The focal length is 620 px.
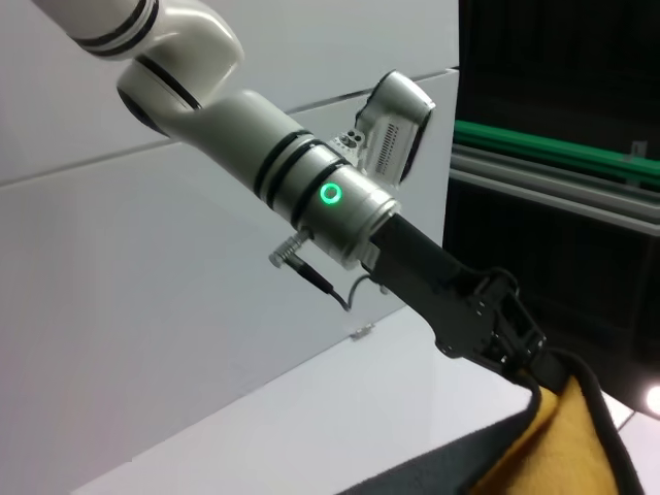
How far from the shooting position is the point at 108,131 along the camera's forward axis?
581 millimetres

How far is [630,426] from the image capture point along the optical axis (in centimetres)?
81.5

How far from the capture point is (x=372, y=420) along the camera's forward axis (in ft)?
2.595

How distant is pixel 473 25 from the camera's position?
2150mm

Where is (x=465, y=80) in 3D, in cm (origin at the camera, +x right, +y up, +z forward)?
(45.3, 59.3, 221.3)

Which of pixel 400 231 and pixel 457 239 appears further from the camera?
pixel 457 239

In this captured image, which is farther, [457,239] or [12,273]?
[457,239]

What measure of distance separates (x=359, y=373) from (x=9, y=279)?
0.459m

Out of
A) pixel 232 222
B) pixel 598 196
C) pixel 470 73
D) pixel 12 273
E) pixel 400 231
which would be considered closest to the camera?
pixel 400 231

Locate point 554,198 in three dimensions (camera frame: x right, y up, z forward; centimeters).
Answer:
(59.5, 13.9, 172.0)

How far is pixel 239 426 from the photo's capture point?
773 mm

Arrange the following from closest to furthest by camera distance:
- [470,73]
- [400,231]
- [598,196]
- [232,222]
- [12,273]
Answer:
1. [400,231]
2. [12,273]
3. [232,222]
4. [598,196]
5. [470,73]

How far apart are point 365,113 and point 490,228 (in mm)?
1787

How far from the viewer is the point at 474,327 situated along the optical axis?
12.17 inches

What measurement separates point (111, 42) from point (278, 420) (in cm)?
54.2

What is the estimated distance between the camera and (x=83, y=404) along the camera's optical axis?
2.193 feet

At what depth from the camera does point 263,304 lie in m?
0.790

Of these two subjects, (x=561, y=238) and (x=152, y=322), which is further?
(x=561, y=238)

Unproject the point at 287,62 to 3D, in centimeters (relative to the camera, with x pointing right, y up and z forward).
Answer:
(-5.4, 20.3, 68.0)

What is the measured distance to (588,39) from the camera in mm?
1813

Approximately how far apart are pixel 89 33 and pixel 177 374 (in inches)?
18.72

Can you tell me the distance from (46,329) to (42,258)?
0.076 m

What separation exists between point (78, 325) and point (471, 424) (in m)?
0.483
